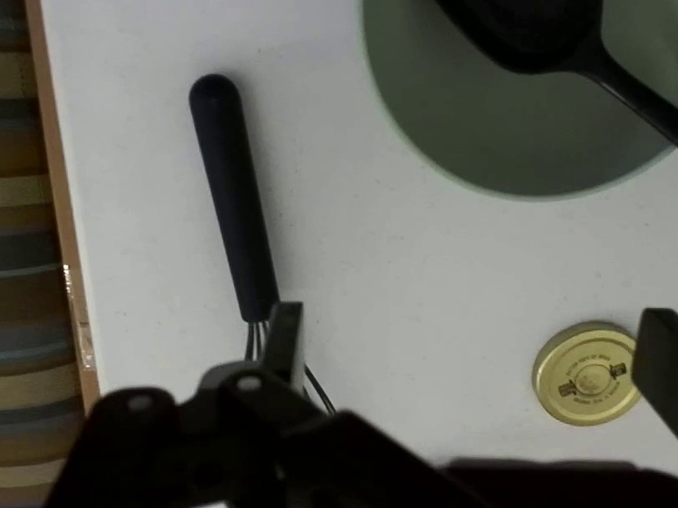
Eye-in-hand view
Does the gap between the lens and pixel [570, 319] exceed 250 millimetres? Yes.
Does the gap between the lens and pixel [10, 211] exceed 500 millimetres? No.
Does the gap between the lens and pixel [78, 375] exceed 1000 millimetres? No.
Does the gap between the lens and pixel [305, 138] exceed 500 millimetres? No.
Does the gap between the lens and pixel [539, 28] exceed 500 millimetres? No.
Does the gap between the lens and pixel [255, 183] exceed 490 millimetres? No.
